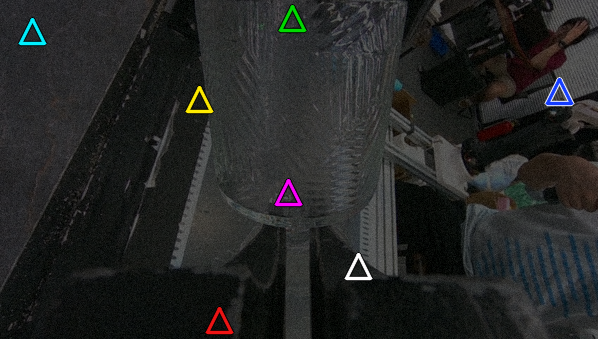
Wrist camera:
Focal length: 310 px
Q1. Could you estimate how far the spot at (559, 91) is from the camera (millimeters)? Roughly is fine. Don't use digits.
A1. Three thousand one hundred ninety-eight millimetres.

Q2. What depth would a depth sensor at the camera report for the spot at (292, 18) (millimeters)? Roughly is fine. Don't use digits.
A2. Seventy-four millimetres.

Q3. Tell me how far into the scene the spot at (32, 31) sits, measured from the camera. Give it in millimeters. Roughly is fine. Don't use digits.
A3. Three hundred fifty-six millimetres.

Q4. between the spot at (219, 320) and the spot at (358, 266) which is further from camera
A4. The spot at (358, 266).

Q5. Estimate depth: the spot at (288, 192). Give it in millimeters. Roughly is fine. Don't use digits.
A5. Ninety-six millimetres.

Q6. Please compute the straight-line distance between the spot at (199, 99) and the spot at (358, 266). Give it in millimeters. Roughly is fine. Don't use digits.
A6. Four hundred forty-nine millimetres.

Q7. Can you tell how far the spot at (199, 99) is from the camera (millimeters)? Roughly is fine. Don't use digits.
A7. Four hundred sixty-nine millimetres.

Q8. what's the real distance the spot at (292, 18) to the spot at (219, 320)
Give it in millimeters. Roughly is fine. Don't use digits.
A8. Sixty-eight millimetres.

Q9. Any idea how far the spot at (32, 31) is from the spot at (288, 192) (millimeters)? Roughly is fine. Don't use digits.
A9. Four hundred forty-two millimetres.

